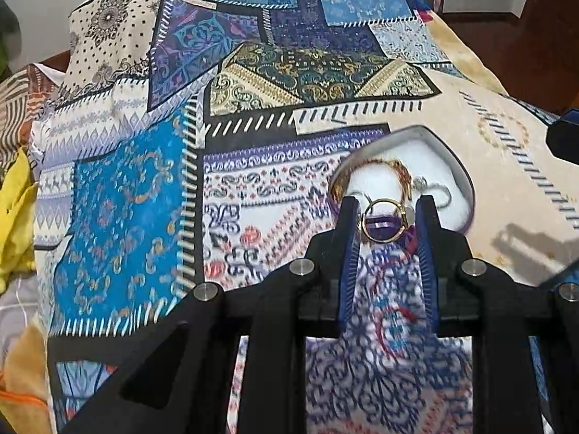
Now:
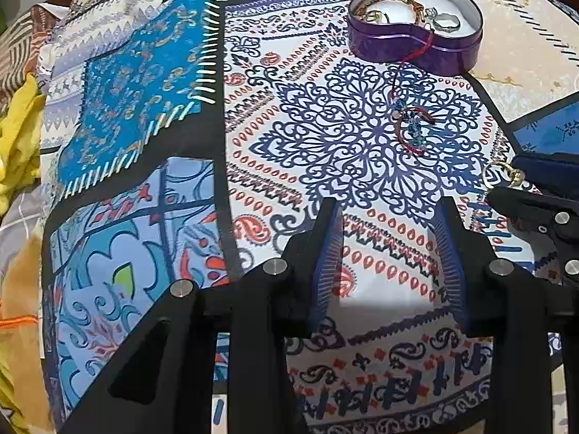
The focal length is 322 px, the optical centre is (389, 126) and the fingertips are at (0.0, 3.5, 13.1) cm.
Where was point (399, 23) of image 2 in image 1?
[384, 212]
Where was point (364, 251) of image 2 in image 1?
out of view
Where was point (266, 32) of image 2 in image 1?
[245, 196]
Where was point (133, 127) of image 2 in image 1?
[122, 287]
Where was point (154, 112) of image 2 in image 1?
[140, 295]
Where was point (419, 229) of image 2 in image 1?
out of view
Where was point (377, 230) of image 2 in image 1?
out of view
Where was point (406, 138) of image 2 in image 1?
[387, 339]
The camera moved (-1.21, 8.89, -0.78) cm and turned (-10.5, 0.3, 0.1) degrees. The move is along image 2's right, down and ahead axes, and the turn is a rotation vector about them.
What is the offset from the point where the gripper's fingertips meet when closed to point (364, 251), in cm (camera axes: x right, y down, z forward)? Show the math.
Match in image 1: out of view, so can't triangulate
Depth: about 12.5 cm
Right of the camera: about -1.0 cm
Down from the camera: about 5.1 cm
From the fingertips = (right, down, depth) - fingertips = (-1.0, 5.1, 12.5) - (0.0, 3.5, 13.1) = (-1.0, 1.6, -0.6) cm
If I closed now, would that point be between the fingertips? maybe
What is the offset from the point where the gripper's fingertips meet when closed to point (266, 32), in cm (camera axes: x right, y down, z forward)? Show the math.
Match in image 1: (245, 196)
Lens distortion: too large to triangulate
Depth: about 23.9 cm
Right of the camera: about -10.0 cm
Down from the camera: about -7.6 cm
From the fingertips = (right, down, depth) - fingertips = (-10.0, -7.6, 23.9) - (0.0, 3.5, 13.1) = (-10.0, -11.1, 10.8) cm
If I closed now, would that point be between the fingertips? no
